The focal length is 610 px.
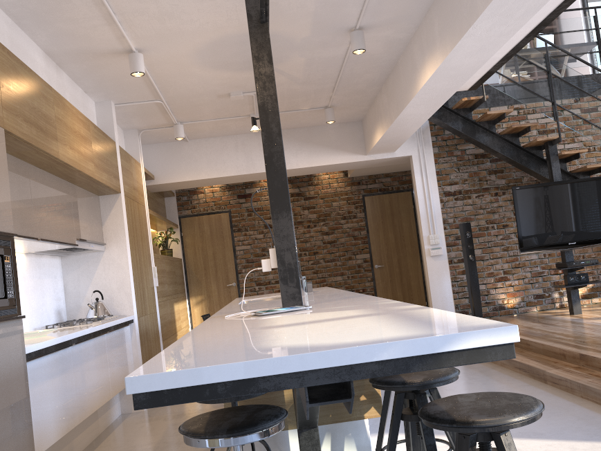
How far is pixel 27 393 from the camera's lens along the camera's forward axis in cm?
304

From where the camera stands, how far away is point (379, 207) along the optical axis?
31.1 ft

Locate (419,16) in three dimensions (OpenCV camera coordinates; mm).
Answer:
(896, -1575, 4636)

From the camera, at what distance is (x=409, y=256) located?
372 inches

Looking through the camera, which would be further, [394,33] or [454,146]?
[454,146]

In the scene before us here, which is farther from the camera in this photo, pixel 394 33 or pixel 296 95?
pixel 296 95

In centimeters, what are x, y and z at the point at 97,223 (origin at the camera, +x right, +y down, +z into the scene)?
(-181, -1, 549)

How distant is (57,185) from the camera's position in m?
4.51

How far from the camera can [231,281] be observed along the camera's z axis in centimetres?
929

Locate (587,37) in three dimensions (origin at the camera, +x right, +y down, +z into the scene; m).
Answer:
(3.80, -2.49, 8.15)

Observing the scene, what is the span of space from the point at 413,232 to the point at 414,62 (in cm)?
471

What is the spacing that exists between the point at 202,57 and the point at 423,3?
1.76m

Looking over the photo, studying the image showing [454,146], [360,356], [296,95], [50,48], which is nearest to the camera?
[360,356]

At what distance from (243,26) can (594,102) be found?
4.53 m

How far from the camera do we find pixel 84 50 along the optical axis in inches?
177

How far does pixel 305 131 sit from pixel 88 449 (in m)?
4.65

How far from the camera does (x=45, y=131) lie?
12.4 feet

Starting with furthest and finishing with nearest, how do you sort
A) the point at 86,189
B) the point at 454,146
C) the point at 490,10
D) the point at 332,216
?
the point at 332,216
the point at 454,146
the point at 86,189
the point at 490,10

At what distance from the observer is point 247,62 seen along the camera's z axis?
517 centimetres

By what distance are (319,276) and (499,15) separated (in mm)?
6151

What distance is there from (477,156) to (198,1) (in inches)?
193

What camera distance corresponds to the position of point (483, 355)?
4.21 feet

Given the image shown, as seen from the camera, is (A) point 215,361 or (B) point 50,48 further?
(B) point 50,48
